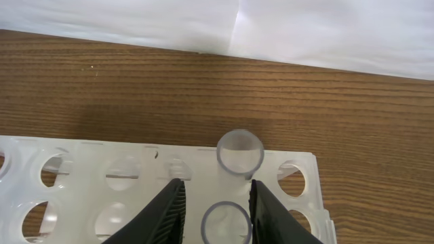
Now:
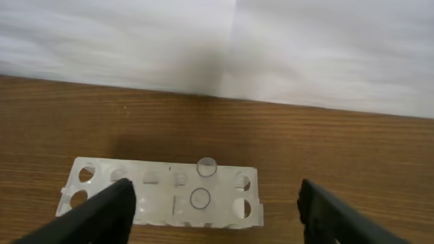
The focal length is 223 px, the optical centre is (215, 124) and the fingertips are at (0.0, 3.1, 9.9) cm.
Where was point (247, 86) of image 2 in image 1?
[270, 38]
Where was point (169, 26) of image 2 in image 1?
out of view
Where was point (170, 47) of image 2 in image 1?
out of view
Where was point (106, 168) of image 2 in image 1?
[31, 155]
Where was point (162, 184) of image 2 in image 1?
[144, 179]
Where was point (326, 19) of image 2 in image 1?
out of view
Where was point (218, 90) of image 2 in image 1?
[226, 45]
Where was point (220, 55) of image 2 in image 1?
out of view
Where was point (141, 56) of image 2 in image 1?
out of view
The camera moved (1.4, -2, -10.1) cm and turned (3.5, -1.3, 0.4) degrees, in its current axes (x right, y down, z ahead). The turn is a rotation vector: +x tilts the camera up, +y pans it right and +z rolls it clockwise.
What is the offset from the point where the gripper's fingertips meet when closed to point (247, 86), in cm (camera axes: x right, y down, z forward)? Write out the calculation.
Match in image 1: (270, 38)
Lens distortion: small
With the camera's turn undone = (270, 38) rotated by (-3.5, 1.3, -0.4) degrees = (274, 52)
Disparity in y = 52 - 86 = -34 px
Pixels from centre = 52 - 124 = -72 px
Depth = (focal length * move down - pixels from centre * move ahead) / disparity = (223 * (-2) - (-72) * (-10.1)) / (-34) = (-446 - 727.2) / (-34) = -1173.2 / (-34) = 34.5 cm
Right of the camera: about 4.8 cm
Down from the camera: about -5.8 cm
Offset = (right, down, depth) - fingertips = (4.8, -5.8, 34.5) - (0.0, 3.1, 9.9) = (4.8, -8.9, 24.6) cm
Between the fingers? no
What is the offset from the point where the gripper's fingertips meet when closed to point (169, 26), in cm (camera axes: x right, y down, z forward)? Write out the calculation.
Match in image 1: out of view, so can't triangulate
Depth: about 25.7 cm
Right of the camera = (x - centre x) * depth / focal length = (169 - 215) * 25.7 / 223 = -5.3 cm
Down from the camera = (y - centre y) * depth / focal length = (26 - 124) * 25.7 / 223 = -11.3 cm
Offset = (right, down, depth) - fingertips = (-5.3, -11.3, 25.7) - (0.0, 3.1, 9.9) = (-5.3, -14.4, 15.8) cm
Between the fingers? no
